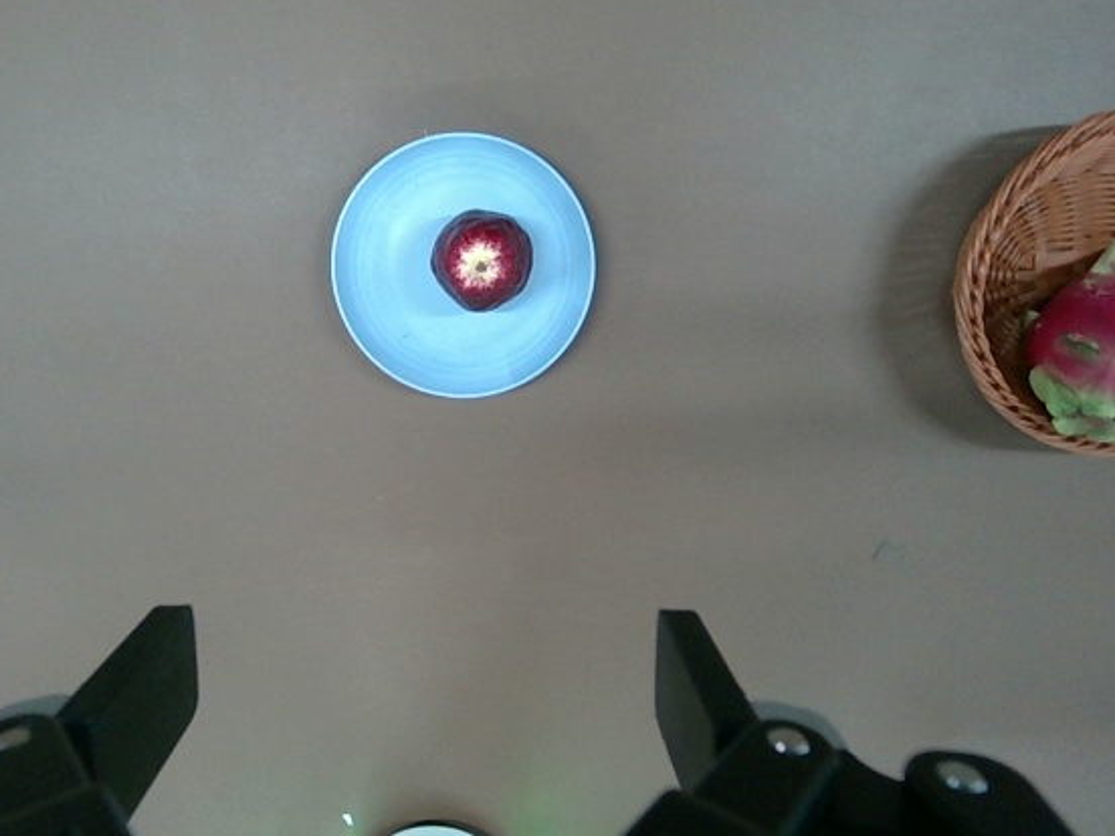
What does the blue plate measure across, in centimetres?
20.1 centimetres
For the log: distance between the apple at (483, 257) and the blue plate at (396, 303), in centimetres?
11.3 centimetres
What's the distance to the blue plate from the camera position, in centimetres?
61.5 centimetres
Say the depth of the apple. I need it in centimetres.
52.8 centimetres
